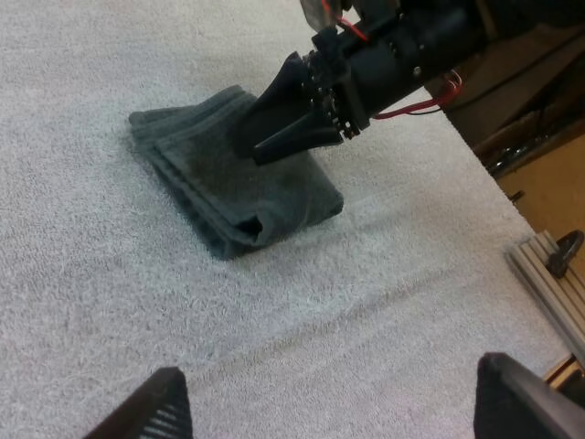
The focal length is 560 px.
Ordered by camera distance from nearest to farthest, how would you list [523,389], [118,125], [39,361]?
[523,389]
[39,361]
[118,125]

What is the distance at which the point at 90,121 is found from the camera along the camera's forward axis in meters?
0.38

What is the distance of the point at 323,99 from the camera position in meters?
0.31

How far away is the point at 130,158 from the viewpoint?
0.38 meters

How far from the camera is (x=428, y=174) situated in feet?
1.75

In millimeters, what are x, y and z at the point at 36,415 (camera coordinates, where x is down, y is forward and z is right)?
(94, 284, -136)

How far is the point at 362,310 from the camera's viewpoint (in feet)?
1.34

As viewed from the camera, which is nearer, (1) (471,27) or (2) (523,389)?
(2) (523,389)

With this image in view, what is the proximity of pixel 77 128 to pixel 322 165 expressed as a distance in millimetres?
197

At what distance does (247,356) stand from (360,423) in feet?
0.29

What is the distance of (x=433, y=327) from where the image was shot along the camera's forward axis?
17.21 inches

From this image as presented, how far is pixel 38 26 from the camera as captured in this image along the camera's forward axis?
0.40 metres

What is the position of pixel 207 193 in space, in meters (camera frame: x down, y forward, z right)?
(-0.026, 0.395, -0.069)

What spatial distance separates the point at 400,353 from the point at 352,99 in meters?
0.19

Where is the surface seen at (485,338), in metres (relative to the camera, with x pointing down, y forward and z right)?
(0.090, 0.459, 0.148)

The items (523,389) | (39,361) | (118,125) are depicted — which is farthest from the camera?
(118,125)

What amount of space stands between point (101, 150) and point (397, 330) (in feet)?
0.81

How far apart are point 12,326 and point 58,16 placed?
0.24m

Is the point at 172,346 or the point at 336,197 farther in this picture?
the point at 336,197

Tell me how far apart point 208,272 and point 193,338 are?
47mm

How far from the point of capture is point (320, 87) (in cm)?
31.3

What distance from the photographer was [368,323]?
0.41m

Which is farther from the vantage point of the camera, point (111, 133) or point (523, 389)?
point (111, 133)
